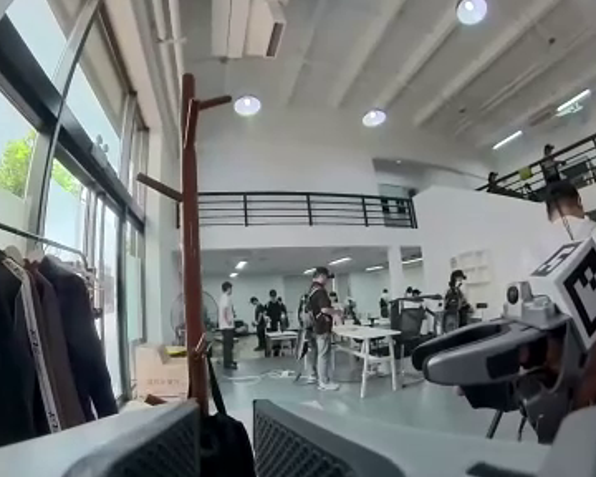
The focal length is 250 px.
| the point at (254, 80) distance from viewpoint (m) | 4.69 |
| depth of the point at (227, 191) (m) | 5.21 |
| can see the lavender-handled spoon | No. |
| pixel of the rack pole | (189, 242) |
